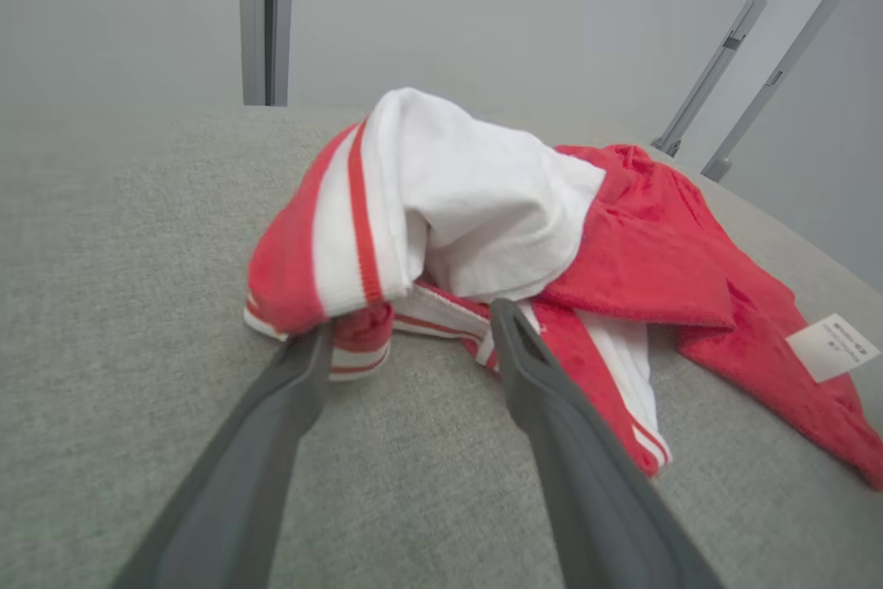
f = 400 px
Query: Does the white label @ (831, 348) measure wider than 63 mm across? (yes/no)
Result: no
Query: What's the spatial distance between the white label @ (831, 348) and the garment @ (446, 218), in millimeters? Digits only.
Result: 200
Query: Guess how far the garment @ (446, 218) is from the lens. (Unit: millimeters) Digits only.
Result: 124
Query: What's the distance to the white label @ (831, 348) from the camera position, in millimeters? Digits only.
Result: 182
